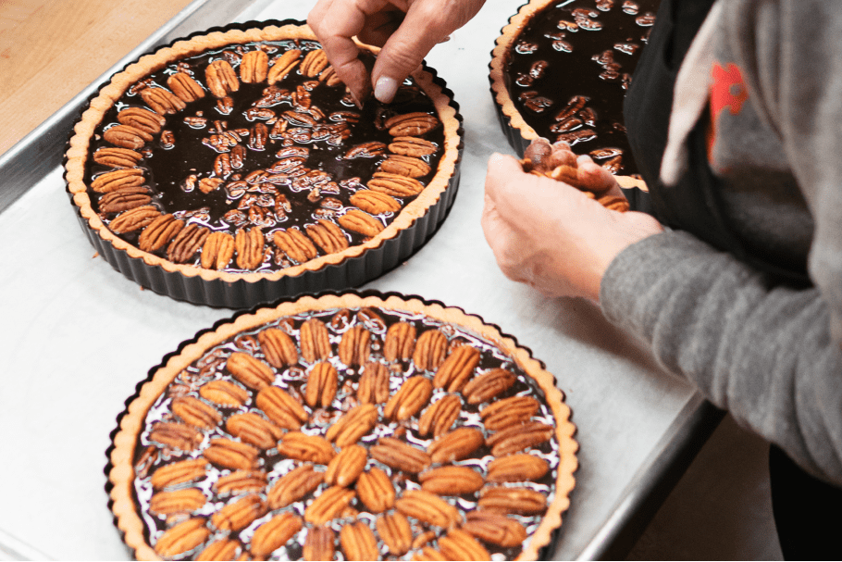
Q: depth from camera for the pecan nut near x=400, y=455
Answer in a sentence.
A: It's about 60.4 centimeters away.
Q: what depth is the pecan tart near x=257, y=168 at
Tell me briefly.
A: Around 73.9 centimeters.
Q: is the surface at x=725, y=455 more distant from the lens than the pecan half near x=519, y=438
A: Yes.
